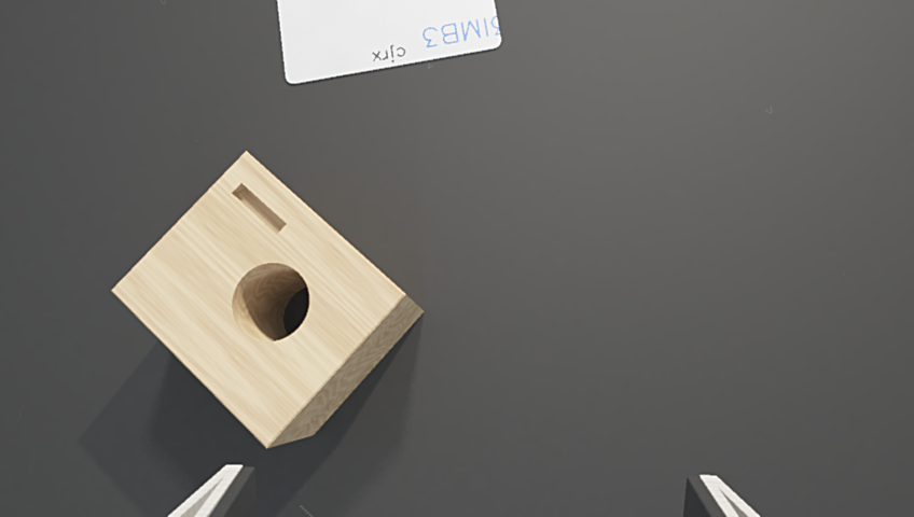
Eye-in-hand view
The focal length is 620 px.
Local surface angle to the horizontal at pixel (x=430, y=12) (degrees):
0°
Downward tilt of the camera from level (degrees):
78°
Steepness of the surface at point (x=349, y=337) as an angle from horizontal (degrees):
0°
